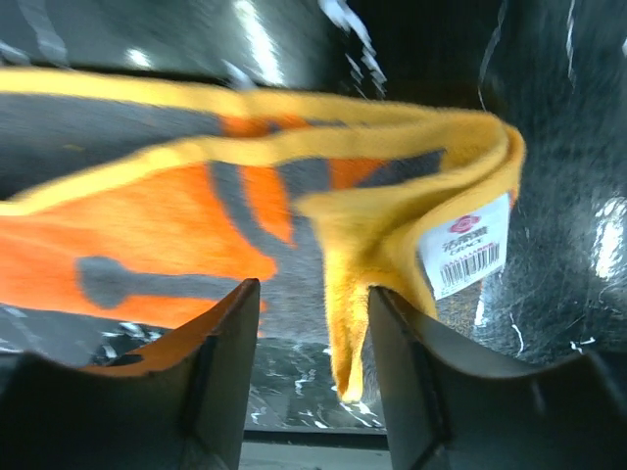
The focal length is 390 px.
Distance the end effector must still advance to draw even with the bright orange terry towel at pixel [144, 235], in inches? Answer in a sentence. Looking down the gripper's axis, the fingertips are behind the bright orange terry towel by 1.3 inches.
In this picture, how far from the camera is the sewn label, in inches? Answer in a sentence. Seen from the camera, the sewn label lies at a depth of 5.0 inches.
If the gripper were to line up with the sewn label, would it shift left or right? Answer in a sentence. To grasp the sewn label, the jaws have to slide right.
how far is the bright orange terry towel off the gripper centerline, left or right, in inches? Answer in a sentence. The TCP must translate sideways to align with the bright orange terry towel, by 3.0 inches to the left.
